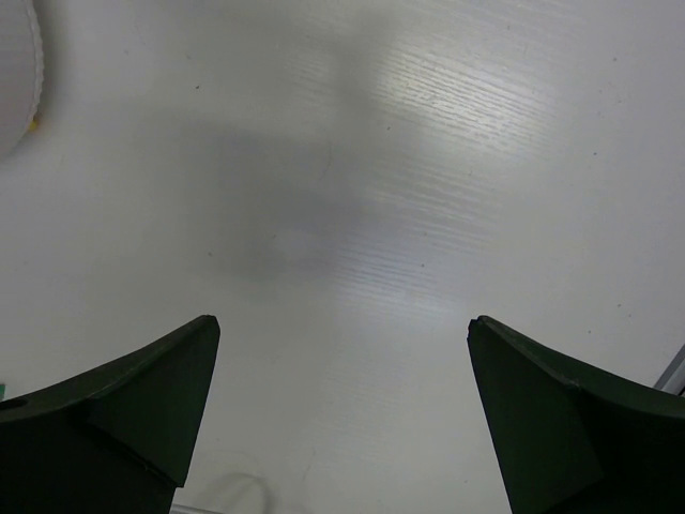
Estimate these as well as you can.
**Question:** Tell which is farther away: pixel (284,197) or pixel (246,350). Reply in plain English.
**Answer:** Of the pair pixel (284,197) and pixel (246,350), the one farther out is pixel (246,350).

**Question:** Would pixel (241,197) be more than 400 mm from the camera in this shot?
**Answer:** nope

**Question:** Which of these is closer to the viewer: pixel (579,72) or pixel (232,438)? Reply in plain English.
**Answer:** Of pixel (579,72) and pixel (232,438), the lower depth value goes to pixel (579,72).

